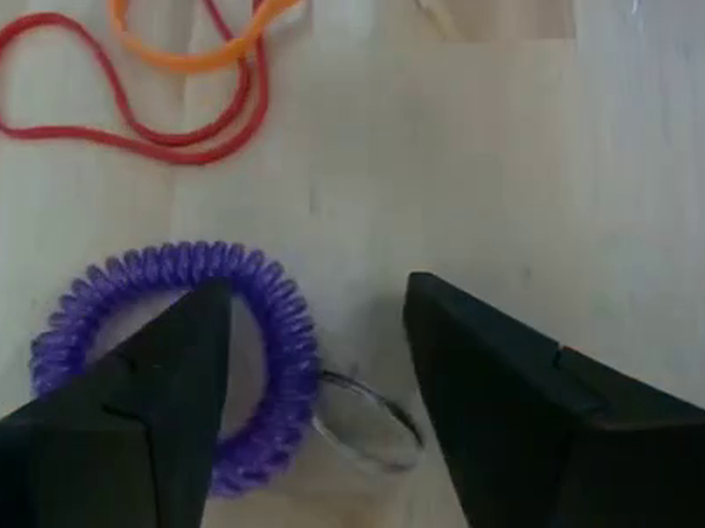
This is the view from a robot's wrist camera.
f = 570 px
hand lateral shift for the purple coil near (174,266) (cm) = left: 3.1
hand-cam up/down offset from the tool axis to the purple coil near (174,266) (cm) = up: 0.5
the purple coil near (174,266) depth along approach from the fingertips (cm) = 0.7
